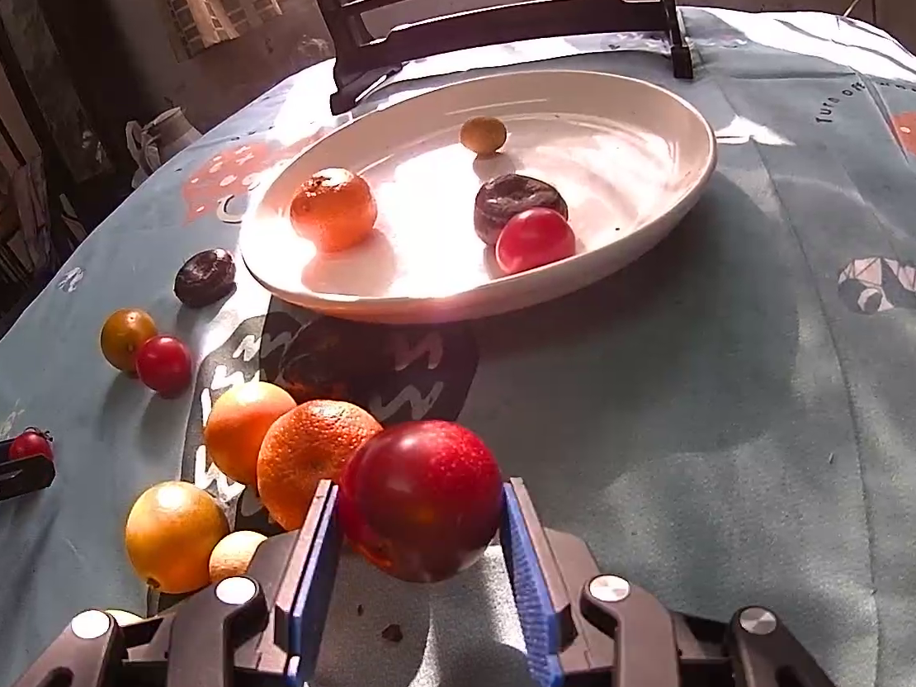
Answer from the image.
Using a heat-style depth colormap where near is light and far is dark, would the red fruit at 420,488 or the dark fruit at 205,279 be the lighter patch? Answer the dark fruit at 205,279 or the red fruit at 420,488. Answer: The red fruit
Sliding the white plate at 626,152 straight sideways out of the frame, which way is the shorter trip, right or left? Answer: Right
